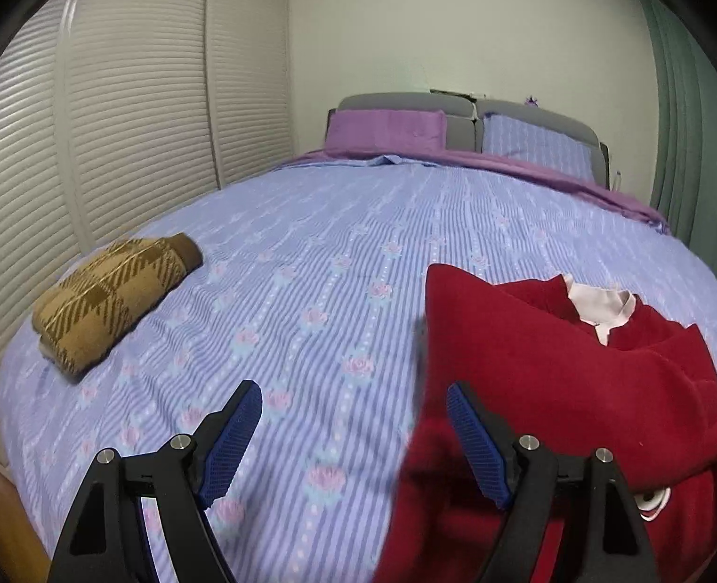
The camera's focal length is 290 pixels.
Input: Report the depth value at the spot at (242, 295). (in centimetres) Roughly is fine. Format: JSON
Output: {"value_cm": 28}
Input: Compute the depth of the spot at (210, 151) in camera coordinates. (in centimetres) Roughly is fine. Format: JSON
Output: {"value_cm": 133}
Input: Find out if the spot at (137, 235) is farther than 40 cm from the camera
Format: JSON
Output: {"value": true}
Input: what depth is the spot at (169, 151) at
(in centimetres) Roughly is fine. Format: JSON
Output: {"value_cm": 107}
